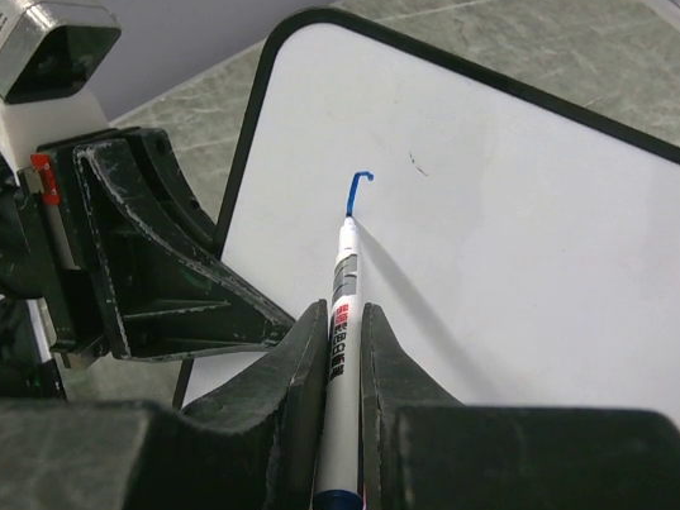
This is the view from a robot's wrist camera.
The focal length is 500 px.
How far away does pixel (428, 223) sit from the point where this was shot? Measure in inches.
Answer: 8.1 inches
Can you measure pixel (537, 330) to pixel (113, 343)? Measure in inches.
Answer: 7.5 inches
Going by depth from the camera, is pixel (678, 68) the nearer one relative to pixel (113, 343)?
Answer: No
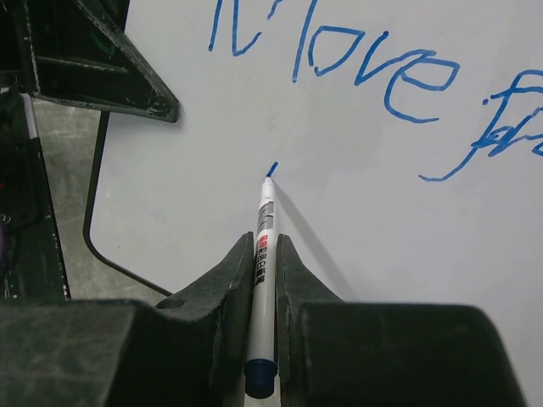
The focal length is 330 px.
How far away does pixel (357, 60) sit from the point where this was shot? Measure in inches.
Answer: 7.0 inches
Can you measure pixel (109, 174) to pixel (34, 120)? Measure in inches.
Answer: 11.8 inches
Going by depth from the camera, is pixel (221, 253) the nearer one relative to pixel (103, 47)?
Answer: No
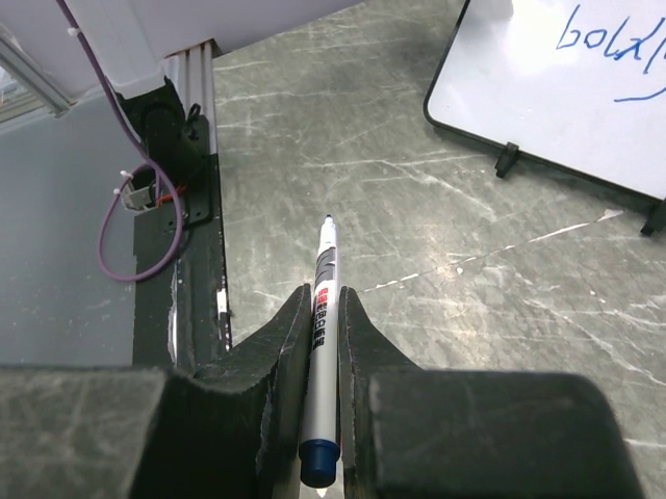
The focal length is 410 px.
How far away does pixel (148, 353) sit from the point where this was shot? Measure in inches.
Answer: 18.0 inches
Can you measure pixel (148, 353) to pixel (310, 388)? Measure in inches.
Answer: 16.3 inches
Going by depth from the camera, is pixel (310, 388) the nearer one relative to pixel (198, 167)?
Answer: Yes
